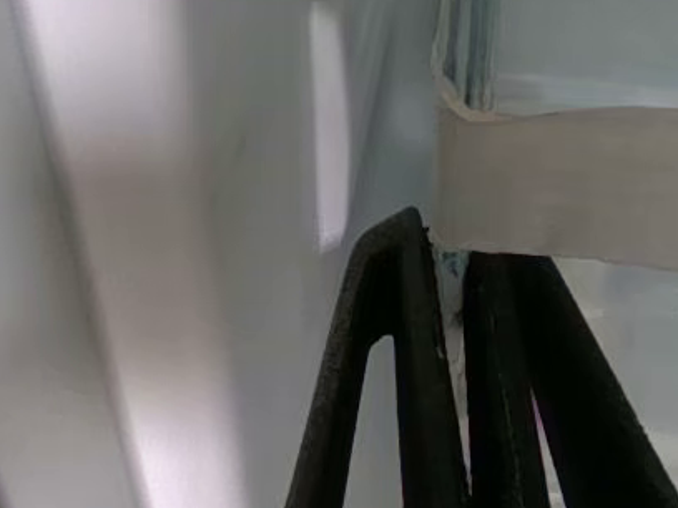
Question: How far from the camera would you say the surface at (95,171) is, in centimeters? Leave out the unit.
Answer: 14.9

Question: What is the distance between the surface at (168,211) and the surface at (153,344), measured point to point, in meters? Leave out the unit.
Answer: 0.027

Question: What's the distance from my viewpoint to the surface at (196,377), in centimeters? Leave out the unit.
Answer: 17.5

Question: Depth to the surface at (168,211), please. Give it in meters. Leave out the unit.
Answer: 0.153

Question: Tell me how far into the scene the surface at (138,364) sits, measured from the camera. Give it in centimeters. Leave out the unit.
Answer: 17.3

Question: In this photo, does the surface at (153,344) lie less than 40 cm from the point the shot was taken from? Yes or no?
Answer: yes

